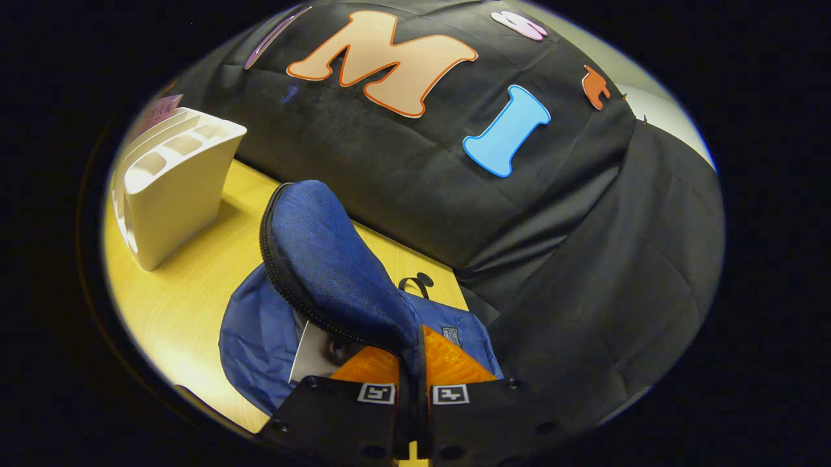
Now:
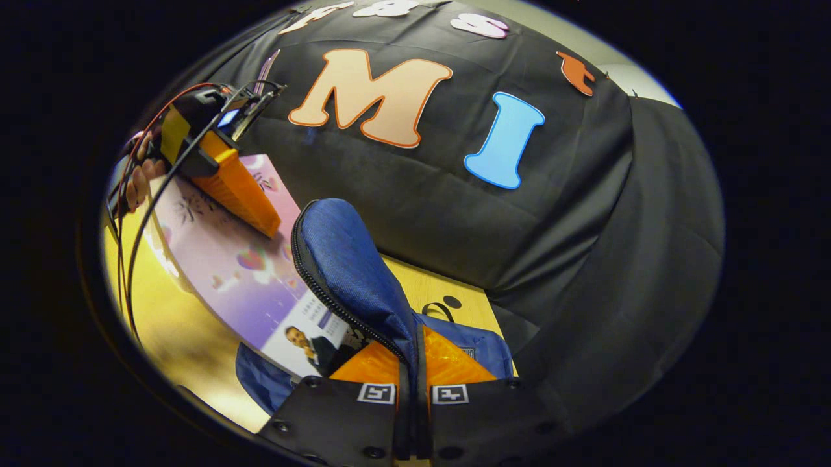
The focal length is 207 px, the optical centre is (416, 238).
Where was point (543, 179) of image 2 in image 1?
[532, 174]
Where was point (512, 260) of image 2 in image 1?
[485, 244]
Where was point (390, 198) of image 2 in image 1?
[377, 165]
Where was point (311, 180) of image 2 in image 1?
[294, 136]
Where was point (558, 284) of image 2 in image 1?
[522, 273]
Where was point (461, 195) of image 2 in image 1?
[452, 174]
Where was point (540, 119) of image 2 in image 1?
[546, 119]
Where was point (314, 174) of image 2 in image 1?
[298, 131]
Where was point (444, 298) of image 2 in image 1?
[417, 274]
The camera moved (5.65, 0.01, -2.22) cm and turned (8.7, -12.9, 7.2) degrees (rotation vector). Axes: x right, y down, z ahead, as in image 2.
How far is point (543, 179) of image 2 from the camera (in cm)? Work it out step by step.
Match in image 1: (532, 174)
Lens distortion: too large to triangulate
Depth by eye ≈ 40.8 cm
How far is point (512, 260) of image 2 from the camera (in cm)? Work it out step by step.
Match in image 1: (485, 244)
Lens distortion: too large to triangulate
Depth by eye ≈ 50.8 cm
